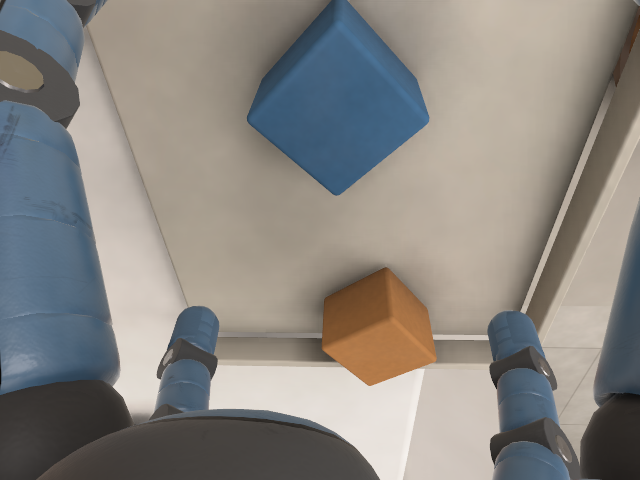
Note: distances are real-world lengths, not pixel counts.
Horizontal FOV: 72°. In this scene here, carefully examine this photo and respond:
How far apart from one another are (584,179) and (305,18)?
0.597 ft

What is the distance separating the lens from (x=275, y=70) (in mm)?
212

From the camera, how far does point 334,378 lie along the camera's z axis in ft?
1.438

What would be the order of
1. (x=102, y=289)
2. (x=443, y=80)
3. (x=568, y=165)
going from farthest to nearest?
(x=568, y=165) → (x=443, y=80) → (x=102, y=289)

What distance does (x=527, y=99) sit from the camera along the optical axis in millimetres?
234

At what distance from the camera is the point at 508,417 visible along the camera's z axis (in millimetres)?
164

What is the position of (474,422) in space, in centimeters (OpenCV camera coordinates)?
(30.1, 35.6, 85.1)

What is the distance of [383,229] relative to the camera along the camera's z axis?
0.975ft

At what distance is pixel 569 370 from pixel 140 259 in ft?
6.313

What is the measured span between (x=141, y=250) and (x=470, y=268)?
247 mm

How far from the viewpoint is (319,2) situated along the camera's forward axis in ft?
0.685

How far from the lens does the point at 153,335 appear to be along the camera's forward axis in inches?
15.98

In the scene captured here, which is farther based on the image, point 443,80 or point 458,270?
point 458,270

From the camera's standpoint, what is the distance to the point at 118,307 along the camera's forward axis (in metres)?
0.382

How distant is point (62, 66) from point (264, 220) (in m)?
0.211

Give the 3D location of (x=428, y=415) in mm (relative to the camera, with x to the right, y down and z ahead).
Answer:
(215, 348, 866)

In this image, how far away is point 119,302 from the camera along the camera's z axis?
0.377 m

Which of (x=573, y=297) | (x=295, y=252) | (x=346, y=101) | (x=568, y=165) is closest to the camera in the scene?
(x=346, y=101)

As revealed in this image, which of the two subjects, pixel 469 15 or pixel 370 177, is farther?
pixel 370 177

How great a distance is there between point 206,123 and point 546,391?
0.215 m

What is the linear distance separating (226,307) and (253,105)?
0.202m

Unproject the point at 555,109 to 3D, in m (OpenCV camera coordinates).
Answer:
(0.128, -0.071, 0.237)

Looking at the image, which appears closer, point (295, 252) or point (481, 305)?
point (295, 252)
